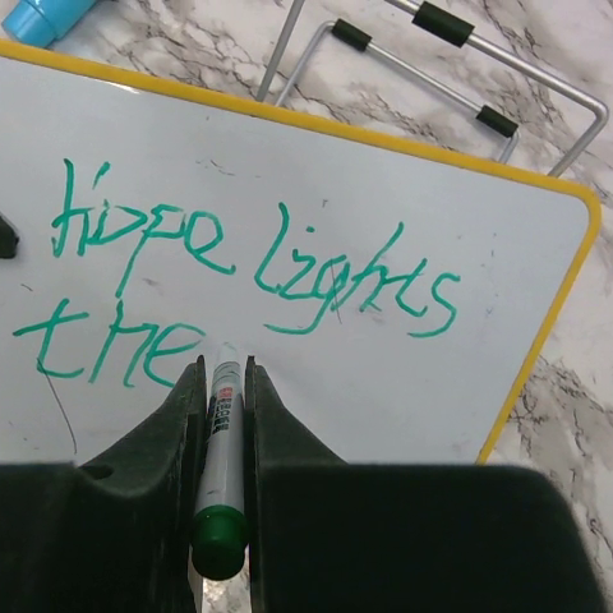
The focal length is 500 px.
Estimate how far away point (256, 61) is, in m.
0.34
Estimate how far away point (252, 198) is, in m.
0.21
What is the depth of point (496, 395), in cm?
26.5
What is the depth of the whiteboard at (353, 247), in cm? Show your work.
Real size ~ 25.9 cm
Endpoints: (20, 248), (588, 247)
Apparent size = sqrt((588 - 20)**2 + (248 - 247)**2) = 568 px
Distance = focal length * real size / apparent size = 500 * 25.9 / 568 = 22.8 cm
